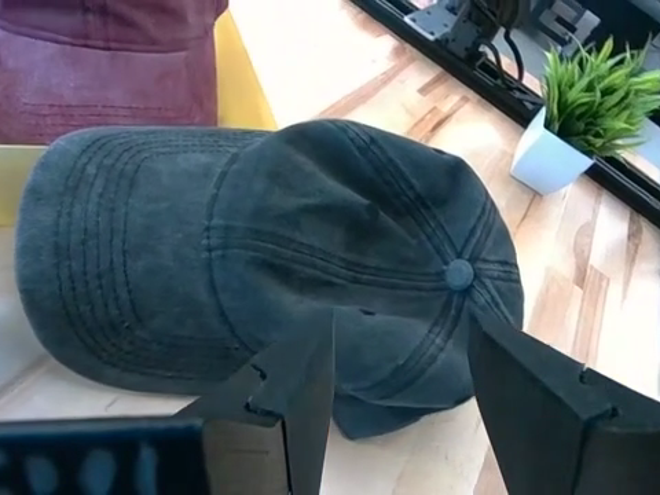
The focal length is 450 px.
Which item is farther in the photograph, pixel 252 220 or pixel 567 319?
pixel 567 319

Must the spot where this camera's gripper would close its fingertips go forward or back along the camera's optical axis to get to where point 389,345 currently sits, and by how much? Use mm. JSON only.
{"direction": "forward", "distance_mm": 87}

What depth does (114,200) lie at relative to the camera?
205 mm

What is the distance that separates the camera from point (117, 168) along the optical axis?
0.692 feet

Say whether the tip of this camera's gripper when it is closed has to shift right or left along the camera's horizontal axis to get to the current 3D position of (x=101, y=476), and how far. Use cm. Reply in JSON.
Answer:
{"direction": "left", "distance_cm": 3.8}

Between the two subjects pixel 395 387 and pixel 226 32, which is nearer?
pixel 395 387

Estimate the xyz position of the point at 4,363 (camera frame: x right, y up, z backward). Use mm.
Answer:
(-152, -55, -220)

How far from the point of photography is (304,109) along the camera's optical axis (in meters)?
0.42

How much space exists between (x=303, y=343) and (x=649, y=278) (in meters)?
0.53

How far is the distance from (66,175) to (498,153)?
0.44m

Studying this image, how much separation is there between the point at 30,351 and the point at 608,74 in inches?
19.93

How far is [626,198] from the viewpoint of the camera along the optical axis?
544mm

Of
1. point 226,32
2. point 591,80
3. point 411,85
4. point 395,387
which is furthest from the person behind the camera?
point 411,85

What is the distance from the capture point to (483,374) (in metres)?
0.09

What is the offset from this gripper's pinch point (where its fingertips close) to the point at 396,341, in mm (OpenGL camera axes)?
(11, -22, -88)

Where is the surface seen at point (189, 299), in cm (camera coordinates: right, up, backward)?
(-6.2, -2.3, -20.4)

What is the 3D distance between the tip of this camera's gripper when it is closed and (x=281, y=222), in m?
0.11

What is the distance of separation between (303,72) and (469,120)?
8.19 inches

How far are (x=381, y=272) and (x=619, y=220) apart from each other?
44.7 cm

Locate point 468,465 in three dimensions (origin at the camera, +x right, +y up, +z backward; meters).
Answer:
(0.086, -0.135, -0.267)

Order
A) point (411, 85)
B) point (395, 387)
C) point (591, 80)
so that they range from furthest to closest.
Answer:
1. point (411, 85)
2. point (591, 80)
3. point (395, 387)

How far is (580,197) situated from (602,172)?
6.6cm

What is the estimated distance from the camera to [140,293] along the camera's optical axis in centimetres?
20.4

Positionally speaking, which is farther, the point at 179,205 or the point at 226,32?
the point at 226,32

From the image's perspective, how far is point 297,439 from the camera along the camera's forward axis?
0.222 feet

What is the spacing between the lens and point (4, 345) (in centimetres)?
22.4

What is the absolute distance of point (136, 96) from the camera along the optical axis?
27.1cm
